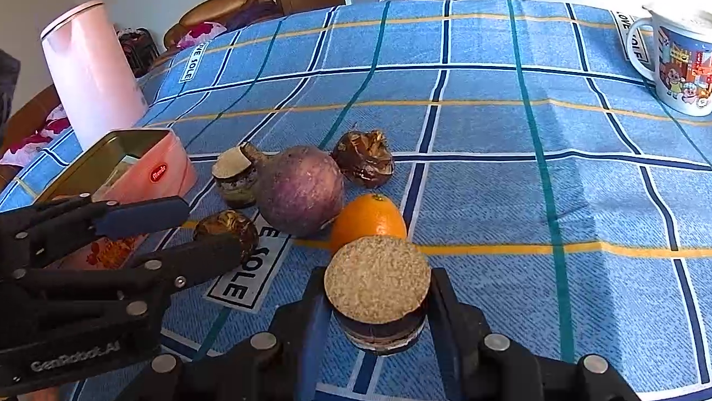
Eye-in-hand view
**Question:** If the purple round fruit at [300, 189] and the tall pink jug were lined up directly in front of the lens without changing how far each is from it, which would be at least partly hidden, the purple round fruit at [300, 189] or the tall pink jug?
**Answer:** the tall pink jug

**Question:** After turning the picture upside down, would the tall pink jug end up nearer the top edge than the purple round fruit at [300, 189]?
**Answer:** no

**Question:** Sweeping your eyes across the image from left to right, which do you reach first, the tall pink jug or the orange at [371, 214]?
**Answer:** the tall pink jug

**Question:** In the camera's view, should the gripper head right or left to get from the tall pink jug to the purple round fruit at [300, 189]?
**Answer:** right

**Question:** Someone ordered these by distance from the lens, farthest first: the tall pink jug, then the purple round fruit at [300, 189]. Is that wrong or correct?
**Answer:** correct

